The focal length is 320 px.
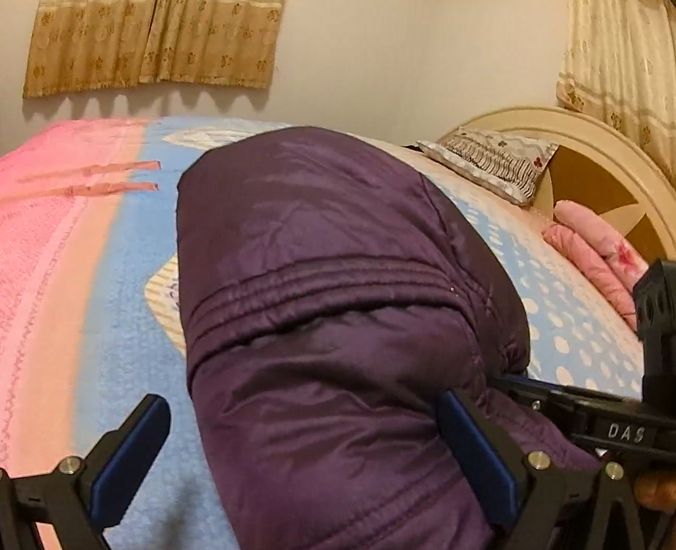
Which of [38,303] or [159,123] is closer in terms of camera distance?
[38,303]

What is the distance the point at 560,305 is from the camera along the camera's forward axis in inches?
15.27

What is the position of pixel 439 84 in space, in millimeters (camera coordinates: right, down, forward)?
(653, -1175, 1652)

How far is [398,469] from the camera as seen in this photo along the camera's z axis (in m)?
0.082

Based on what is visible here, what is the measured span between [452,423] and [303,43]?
80.05 inches

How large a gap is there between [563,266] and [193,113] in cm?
182.8

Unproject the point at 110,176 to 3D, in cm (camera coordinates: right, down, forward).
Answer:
(-30.7, -14.6, 34.7)

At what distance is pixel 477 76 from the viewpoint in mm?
1400

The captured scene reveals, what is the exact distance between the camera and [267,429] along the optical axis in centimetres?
8.7

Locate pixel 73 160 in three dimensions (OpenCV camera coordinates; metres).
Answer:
(-0.438, -0.213, 0.381)

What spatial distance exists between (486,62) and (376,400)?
1918 mm

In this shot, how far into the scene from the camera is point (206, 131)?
685 mm

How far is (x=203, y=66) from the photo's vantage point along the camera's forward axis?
1.334m

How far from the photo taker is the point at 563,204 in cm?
77.1

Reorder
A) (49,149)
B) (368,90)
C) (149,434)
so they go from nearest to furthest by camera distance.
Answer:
(149,434), (49,149), (368,90)

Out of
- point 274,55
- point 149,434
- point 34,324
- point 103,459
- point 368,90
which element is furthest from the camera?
point 368,90

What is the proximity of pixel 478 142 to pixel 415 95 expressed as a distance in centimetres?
78.0

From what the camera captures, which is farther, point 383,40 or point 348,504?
point 383,40

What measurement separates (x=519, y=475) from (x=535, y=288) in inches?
16.46

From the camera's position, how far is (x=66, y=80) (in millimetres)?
953

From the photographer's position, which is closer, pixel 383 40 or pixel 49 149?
pixel 49 149

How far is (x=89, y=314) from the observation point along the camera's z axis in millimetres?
159

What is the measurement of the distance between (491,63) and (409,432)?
1.896m
